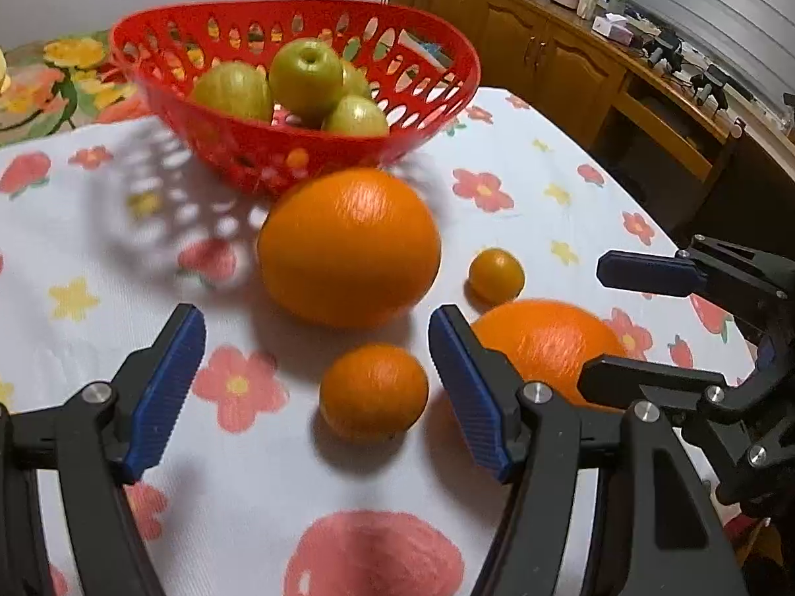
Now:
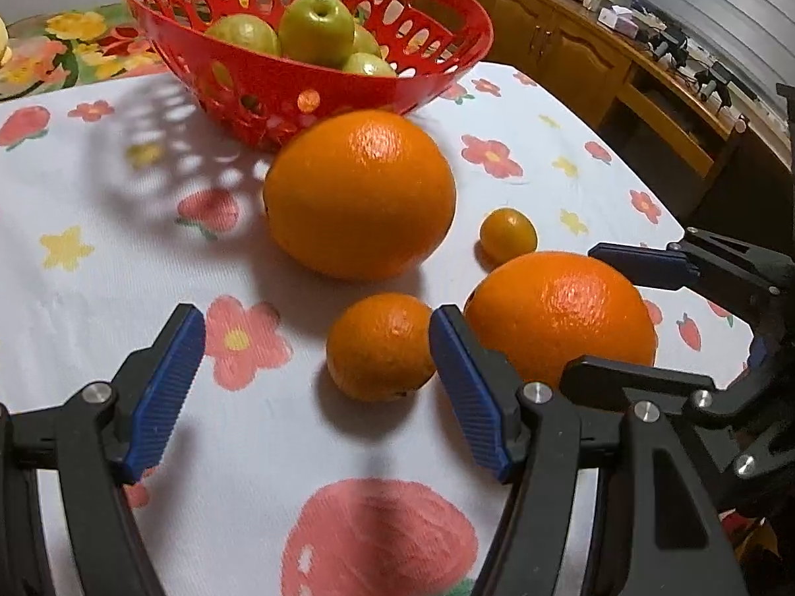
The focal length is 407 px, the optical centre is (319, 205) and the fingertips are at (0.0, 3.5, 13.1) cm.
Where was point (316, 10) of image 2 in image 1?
[304, 57]
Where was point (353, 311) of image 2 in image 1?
[342, 363]
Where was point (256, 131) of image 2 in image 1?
[250, 182]
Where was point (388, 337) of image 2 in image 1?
[374, 389]
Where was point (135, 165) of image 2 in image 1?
[135, 214]
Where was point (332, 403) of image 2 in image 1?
[326, 444]
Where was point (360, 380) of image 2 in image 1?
[351, 424]
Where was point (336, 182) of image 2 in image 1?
[323, 244]
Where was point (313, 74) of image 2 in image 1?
[301, 137]
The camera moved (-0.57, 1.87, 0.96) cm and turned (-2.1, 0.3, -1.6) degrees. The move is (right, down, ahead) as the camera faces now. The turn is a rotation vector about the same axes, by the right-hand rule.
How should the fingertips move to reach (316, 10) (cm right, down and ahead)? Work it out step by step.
In image 1: (304, 57)
Lens distortion: too large to triangulate
Depth ≈ 23.1 cm
Right of the camera ≈ -0.2 cm
Down from the camera ≈ -12.1 cm
Offset = (right, down, depth) − fingertips = (-0.2, -12.1, 23.1) − (0.0, 3.5, 13.1) = (-0.2, -15.6, 10.0) cm
Between the fingers? no
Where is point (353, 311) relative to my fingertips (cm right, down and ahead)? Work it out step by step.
In image 1: (342, 363)
Lens distortion: too large to triangulate
Depth ≈ 14.7 cm
Right of the camera = (x − centre x) × depth ÷ focal length = (353 − 319) × 14.7 ÷ 407 = 1.2 cm
Down from the camera = (y − centre y) × depth ÷ focal length = (311 − 205) × 14.7 ÷ 407 = 3.8 cm
Offset = (right, down, depth) − fingertips = (1.2, 3.8, 14.7) − (0.0, 3.5, 13.1) = (1.2, 0.3, 1.6) cm
Between the fingers? maybe
